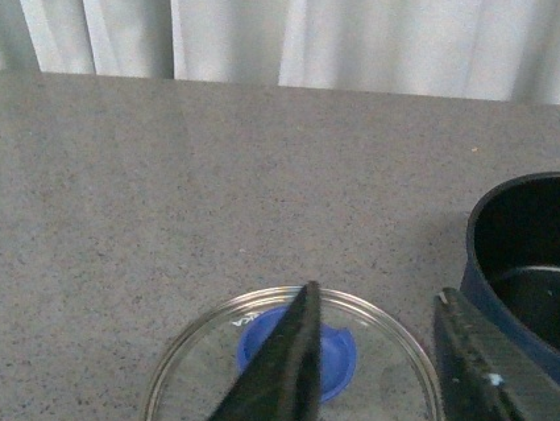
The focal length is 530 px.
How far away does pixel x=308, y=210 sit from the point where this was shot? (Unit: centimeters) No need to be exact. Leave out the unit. 45
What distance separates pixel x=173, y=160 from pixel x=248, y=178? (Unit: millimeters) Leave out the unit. 83
